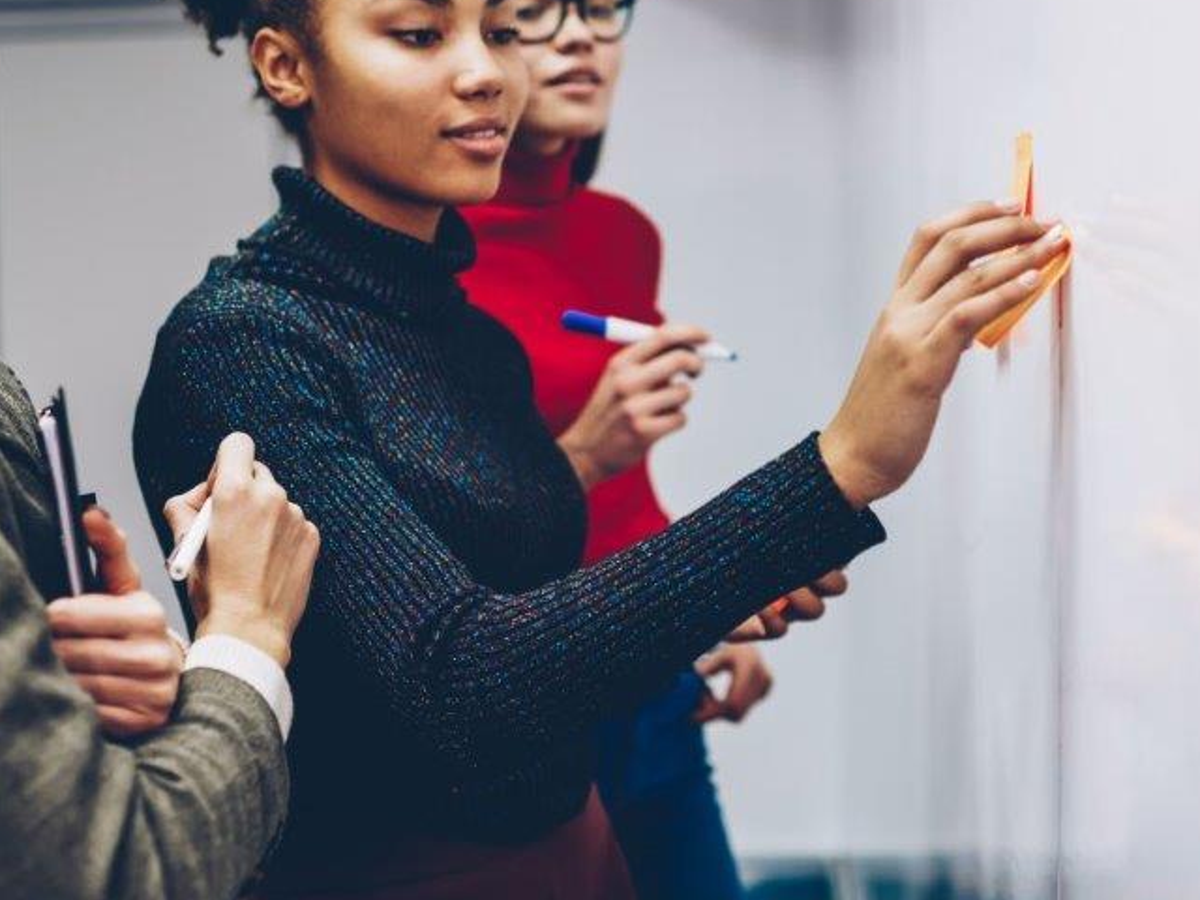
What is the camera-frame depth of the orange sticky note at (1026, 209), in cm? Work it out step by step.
Edges: (1030, 133), (989, 351)
Actual span parallel to the image plane ≈ 14.4 cm
Span in pixels = √((1030 − 989)² + (351 − 133)²) = 222 px
Focal length ≈ 1760 px
Distance = focal length × actual span ÷ span in pixels = 1760 × 14.4 ÷ 222 = 114.2 cm
